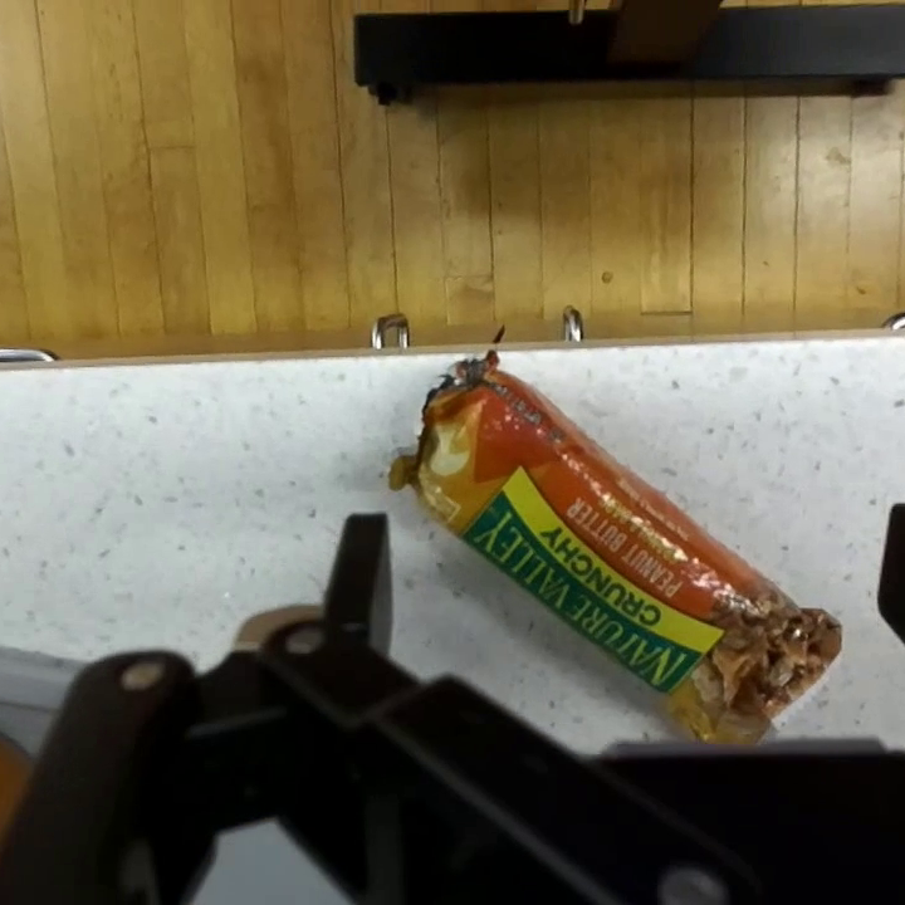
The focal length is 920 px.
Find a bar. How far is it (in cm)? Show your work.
Position in the image: (583, 554)
Endpoints: (421, 407), (793, 701)
Size in pixels = √((793 − 421)² + (701 − 407)²) = 474 px
True size ≈ 12.1 cm
Depth = focal length × true size ÷ size in pixels = 920 × 12.1 ÷ 474 = 23.5 cm
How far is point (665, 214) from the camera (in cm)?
100.8
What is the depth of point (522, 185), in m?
1.019
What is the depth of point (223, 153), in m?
1.049
